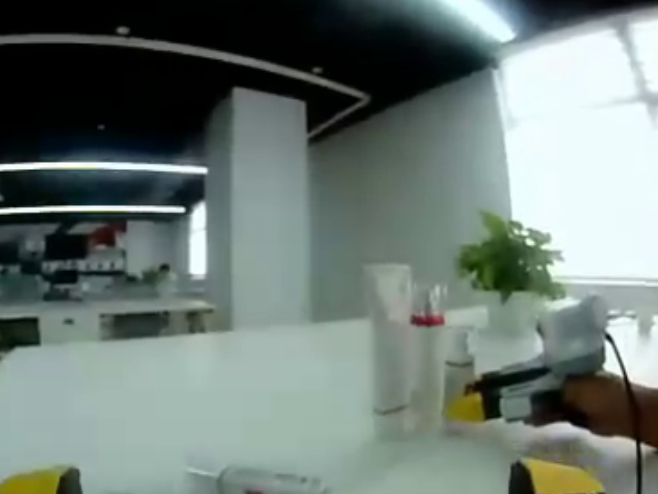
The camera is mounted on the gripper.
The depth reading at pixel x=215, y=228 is 318 centimetres.
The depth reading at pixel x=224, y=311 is 299 centimetres.
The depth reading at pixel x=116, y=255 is 470 centimetres.
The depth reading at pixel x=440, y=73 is 293 centimetres.
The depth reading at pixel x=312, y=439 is 35 centimetres.
